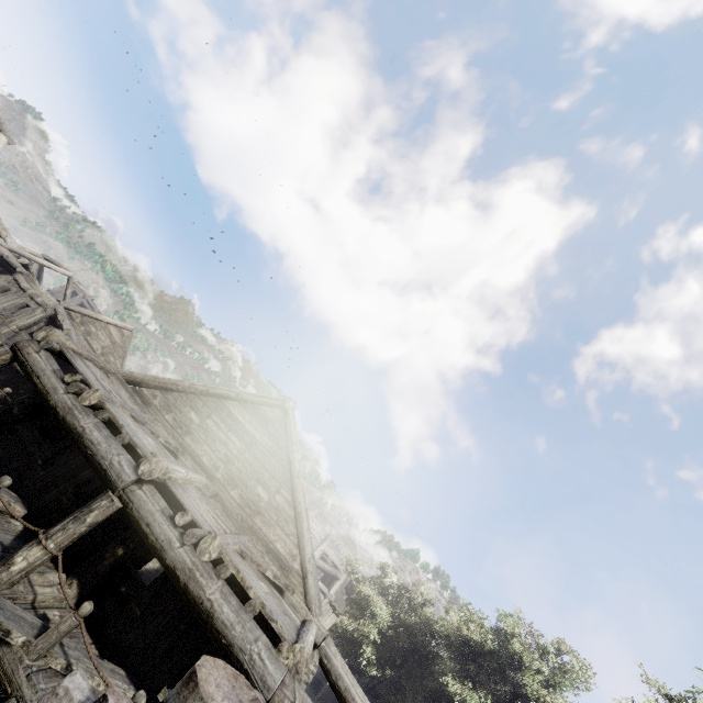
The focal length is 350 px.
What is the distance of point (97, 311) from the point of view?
1654 inches

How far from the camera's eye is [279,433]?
33.2 ft

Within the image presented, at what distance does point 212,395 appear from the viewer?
1053 centimetres

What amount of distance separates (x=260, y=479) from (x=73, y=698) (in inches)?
225

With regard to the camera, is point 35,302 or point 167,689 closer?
point 167,689

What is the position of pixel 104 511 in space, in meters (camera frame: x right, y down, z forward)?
(-4.32, 2.80, 6.16)

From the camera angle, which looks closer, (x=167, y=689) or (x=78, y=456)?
(x=167, y=689)

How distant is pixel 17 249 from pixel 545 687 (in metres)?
40.1

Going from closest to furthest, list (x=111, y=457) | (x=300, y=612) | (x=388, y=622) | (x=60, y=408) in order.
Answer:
(x=111, y=457), (x=60, y=408), (x=300, y=612), (x=388, y=622)

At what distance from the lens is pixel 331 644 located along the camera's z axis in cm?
759

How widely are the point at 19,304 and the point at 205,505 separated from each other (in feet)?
71.1

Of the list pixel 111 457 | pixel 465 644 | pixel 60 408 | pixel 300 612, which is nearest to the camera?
pixel 111 457

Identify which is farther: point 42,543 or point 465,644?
point 465,644

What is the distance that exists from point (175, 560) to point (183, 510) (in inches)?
105

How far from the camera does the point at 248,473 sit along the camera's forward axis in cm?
935

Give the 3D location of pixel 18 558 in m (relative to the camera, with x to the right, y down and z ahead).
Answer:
(-5.17, 3.21, 5.45)

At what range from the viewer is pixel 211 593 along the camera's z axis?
5.81 meters

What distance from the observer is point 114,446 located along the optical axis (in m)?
6.90

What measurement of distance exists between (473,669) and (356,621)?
520 cm

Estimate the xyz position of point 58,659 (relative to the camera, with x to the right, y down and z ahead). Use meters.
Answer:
(-4.39, 4.62, 5.27)

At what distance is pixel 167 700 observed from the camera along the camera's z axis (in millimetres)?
1726

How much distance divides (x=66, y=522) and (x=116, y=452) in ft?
4.34

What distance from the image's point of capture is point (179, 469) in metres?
7.42
